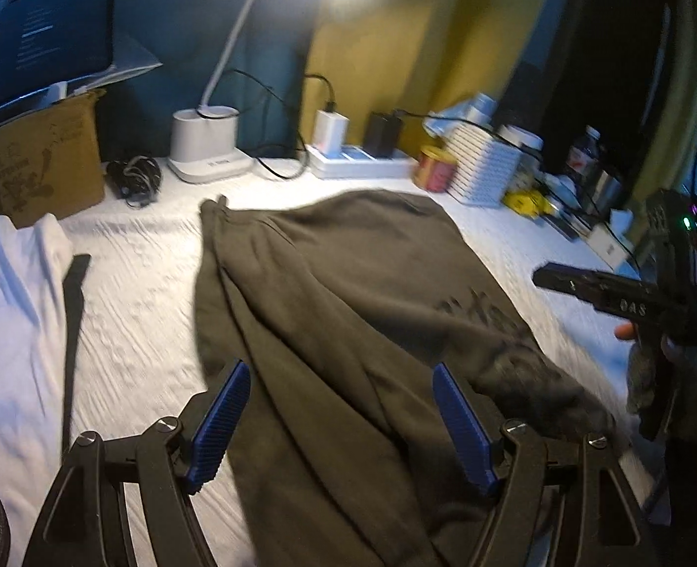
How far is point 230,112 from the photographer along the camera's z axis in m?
0.338

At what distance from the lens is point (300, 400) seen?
153 mm

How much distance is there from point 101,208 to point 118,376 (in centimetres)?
21.4

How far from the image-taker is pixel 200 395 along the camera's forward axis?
8.5cm

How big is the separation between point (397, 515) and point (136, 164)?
0.408m

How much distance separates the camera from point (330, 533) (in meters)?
0.105

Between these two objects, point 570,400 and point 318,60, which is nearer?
point 570,400

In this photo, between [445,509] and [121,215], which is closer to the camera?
[445,509]

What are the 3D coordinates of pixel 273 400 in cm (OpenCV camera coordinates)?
(-4.0, 6.2, 14.9)

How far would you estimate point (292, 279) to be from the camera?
0.702 ft

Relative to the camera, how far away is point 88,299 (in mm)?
167

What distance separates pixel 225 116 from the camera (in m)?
0.319

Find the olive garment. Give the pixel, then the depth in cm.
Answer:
[345, 305], 20.5 cm

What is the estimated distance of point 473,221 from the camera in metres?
0.412

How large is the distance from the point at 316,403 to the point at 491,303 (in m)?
0.197

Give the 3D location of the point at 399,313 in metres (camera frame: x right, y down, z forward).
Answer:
(0.036, 0.021, 0.213)

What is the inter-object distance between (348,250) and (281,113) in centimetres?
26.1
